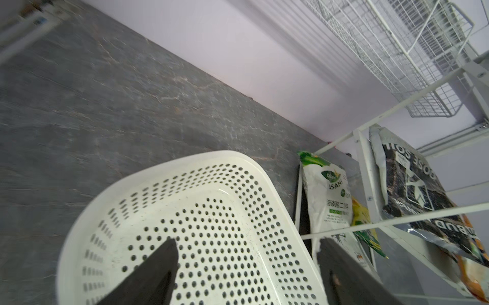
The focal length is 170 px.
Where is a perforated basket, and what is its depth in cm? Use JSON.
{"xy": [212, 155], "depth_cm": 23.8}
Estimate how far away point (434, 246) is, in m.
0.300
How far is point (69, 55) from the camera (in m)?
0.280
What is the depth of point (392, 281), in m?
0.491
